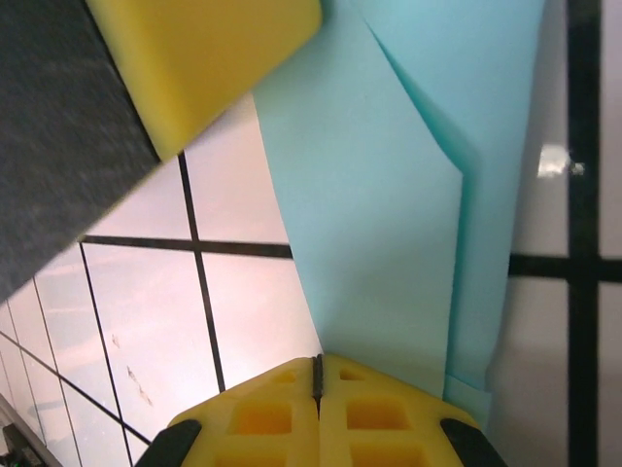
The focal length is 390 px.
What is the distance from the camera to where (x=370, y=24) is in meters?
0.066

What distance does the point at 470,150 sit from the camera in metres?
0.060

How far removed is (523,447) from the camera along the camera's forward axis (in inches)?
2.68

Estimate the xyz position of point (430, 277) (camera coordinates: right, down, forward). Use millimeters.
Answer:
(22, 7, 69)

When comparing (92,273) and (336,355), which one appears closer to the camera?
(336,355)

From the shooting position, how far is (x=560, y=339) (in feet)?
0.199

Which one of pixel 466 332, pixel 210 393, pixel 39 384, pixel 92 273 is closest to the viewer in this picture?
pixel 466 332

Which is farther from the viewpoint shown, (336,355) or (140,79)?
(336,355)

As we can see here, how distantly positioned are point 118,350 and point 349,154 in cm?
16.4

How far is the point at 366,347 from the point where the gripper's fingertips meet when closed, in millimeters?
18

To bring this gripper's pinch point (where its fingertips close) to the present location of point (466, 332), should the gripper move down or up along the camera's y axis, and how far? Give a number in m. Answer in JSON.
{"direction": "up", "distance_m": 0.018}

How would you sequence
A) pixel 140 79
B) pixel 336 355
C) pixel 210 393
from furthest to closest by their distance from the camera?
pixel 210 393 > pixel 336 355 > pixel 140 79

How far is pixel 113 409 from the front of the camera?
0.679 ft

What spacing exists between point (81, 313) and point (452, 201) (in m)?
0.212

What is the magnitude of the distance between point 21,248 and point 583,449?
0.090 metres

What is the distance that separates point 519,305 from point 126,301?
0.153 m

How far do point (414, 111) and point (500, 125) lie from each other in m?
0.014

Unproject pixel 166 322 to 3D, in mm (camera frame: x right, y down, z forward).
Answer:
(-54, 32, 145)

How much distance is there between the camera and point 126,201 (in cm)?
14.5

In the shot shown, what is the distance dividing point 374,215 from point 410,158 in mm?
13

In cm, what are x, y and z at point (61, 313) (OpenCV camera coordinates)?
(-15.2, 4.6, 23.1)

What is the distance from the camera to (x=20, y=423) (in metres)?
0.412

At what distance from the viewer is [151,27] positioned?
0.045m

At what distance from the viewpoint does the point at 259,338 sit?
0.110 metres

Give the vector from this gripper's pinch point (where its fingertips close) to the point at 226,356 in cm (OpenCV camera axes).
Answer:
(-2.9, 0.4, 3.0)

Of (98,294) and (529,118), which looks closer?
(529,118)

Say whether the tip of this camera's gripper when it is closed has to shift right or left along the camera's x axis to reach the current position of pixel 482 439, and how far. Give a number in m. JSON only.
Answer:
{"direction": "right", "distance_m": 0.024}
